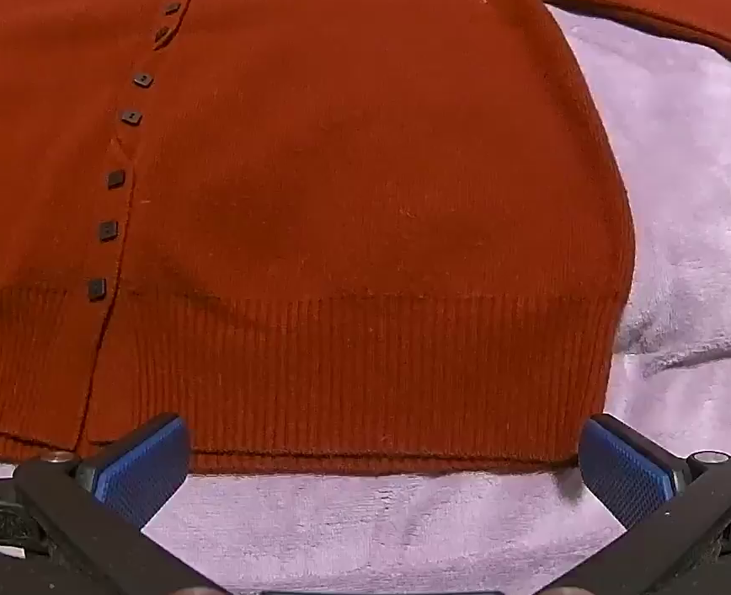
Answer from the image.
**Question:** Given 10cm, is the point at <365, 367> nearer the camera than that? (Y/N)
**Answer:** N.

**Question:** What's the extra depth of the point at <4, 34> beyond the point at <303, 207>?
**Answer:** The point at <4, 34> is farther by 7.0cm.

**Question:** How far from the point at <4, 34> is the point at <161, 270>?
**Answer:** 24.1cm

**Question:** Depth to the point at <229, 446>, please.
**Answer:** The point at <229, 446> sits about 24.4cm away.

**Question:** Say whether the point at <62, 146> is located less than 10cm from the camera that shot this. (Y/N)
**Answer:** N.

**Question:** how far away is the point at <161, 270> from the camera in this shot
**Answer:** It's 26.6cm away.

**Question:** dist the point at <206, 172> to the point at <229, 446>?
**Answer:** It comes to 12.8cm.

